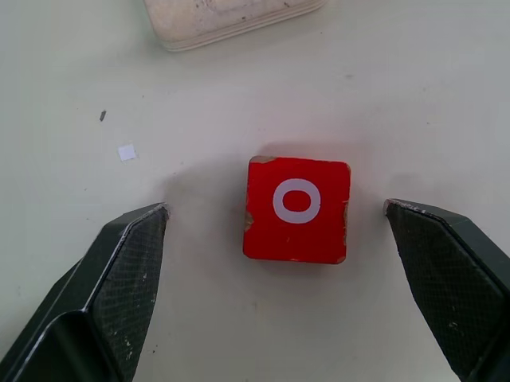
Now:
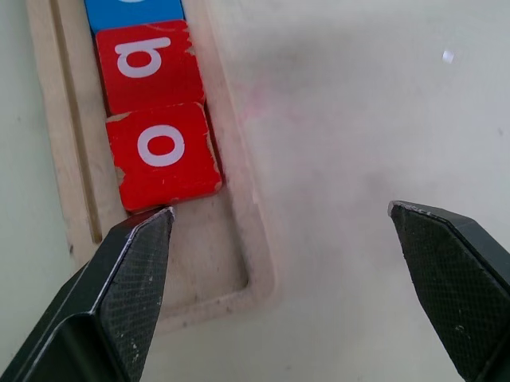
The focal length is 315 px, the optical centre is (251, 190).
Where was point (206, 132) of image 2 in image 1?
moved
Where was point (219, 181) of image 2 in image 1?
moved
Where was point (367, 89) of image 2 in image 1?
out of view
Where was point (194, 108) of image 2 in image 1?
moved
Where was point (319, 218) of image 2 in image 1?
out of view
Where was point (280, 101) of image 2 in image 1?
out of view
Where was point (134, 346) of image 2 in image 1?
on the gripper
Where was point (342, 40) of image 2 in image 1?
out of view
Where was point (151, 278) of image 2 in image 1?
on the gripper
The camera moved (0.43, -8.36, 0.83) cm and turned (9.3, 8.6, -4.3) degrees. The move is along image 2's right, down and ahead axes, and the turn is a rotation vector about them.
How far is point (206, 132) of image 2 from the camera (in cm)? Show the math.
In image 1: it moved, so can't triangulate
Estimated depth ≈ 9.9 cm
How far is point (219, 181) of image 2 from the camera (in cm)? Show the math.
In image 1: it moved, so can't triangulate
Estimated depth ≈ 9.8 cm
